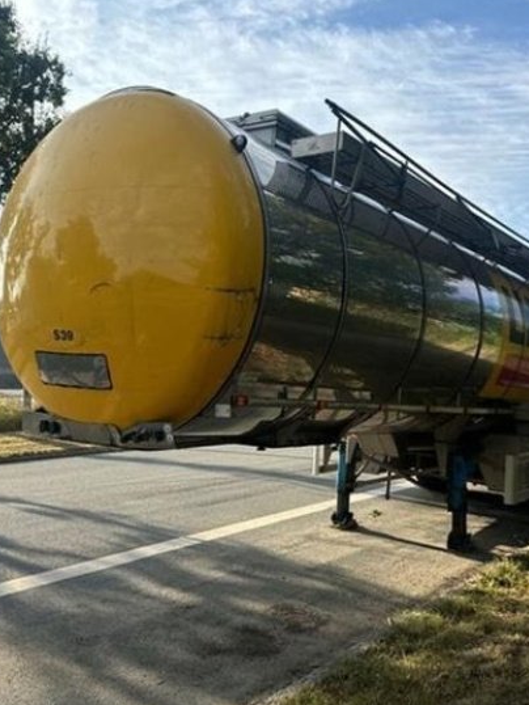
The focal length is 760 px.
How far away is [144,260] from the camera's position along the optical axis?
13.8 ft

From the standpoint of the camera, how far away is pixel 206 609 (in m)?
5.70

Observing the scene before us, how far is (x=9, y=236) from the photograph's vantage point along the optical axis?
4.88 metres

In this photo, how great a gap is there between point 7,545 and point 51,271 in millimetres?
3910

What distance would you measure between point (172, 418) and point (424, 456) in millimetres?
4814

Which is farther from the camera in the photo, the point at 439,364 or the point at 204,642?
the point at 439,364

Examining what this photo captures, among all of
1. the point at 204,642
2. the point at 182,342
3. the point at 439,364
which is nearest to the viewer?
the point at 182,342

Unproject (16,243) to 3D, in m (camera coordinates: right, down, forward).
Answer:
(-1.52, -0.67, 4.80)

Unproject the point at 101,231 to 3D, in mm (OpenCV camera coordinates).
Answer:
(-900, -669, 4304)

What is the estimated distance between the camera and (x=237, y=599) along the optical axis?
19.5ft

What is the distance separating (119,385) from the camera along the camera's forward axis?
14.3 feet

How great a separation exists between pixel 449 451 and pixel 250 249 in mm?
4605

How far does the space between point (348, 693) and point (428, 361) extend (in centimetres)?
316

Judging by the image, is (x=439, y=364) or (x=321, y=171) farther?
(x=439, y=364)

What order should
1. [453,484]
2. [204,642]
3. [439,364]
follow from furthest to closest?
[453,484] > [439,364] > [204,642]

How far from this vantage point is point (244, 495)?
10434 millimetres

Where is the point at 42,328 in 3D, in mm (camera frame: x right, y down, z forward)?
(-1319, -141, 4625)

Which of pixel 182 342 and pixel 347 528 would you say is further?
pixel 347 528

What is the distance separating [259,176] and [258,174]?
0.01m

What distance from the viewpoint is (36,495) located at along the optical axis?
10165mm

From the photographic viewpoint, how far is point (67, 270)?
14.5ft

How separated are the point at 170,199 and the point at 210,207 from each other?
0.22 metres

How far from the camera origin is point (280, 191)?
4658 millimetres
